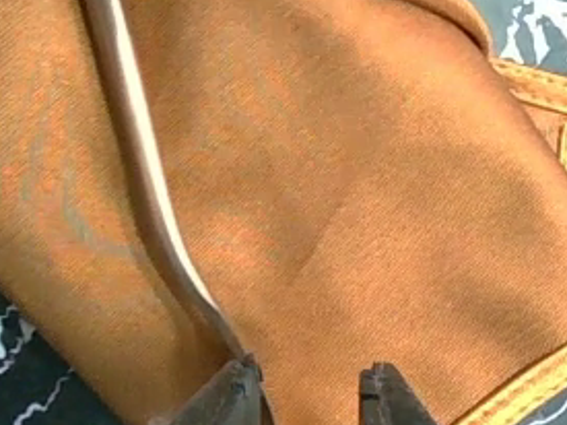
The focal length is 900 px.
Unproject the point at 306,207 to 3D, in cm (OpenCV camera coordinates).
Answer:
(0.5, -0.1, 17.4)

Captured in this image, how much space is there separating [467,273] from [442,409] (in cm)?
2.8

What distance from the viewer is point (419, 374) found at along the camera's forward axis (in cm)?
17.9

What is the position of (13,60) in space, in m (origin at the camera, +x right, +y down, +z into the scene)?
(-0.045, -0.025, 0.157)

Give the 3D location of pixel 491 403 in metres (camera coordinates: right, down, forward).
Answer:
(0.042, 0.039, 0.177)

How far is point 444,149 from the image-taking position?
0.565ft

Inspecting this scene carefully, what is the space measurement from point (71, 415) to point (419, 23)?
0.101 meters

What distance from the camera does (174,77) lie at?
164mm

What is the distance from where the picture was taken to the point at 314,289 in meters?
0.178

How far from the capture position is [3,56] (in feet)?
0.512

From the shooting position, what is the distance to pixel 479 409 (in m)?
0.177

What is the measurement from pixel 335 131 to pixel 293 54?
0.053ft

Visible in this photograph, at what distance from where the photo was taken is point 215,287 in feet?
0.568

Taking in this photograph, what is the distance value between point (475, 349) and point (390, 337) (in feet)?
0.057

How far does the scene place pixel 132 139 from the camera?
0.538 feet

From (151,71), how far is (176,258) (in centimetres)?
3.4

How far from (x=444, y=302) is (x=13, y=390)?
0.279ft

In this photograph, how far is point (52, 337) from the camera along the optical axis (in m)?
0.165
